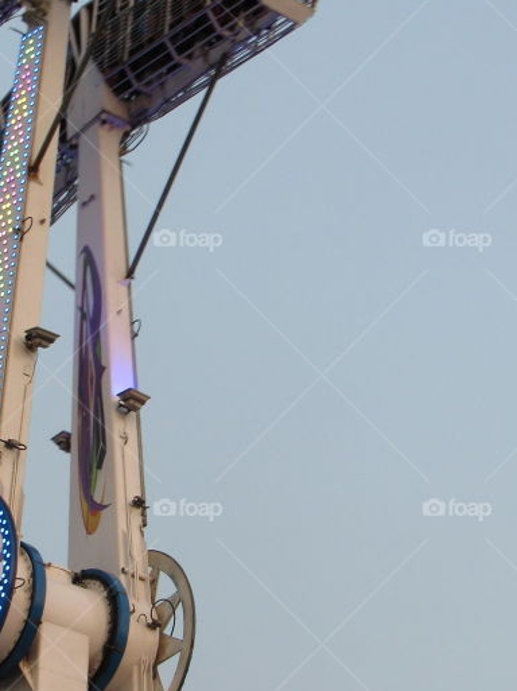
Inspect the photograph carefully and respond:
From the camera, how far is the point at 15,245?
24.0 metres

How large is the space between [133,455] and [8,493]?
307 cm

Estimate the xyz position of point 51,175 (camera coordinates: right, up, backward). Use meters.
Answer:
(-2.99, 2.45, -24.80)

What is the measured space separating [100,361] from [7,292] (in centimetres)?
246

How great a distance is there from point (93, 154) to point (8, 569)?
8616 millimetres

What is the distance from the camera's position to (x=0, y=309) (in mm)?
23577

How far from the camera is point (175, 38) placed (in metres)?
26.6

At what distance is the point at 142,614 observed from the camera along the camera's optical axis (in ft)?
76.2

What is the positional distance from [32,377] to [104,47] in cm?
679

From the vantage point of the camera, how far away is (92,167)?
2732 cm

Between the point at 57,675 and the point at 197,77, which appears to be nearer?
the point at 57,675

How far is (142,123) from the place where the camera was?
27788 millimetres

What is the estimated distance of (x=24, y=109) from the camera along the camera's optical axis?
25.2 m

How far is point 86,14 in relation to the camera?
27.6m

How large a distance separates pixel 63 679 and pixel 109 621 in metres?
1.29

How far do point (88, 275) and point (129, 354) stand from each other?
166 cm

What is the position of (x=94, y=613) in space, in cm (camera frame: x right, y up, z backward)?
(-219, -359, -2270)

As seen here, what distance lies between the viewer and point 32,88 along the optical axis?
25.3 meters

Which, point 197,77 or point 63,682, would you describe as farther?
point 197,77

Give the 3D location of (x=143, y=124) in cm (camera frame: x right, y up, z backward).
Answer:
(-187, 356, -2780)
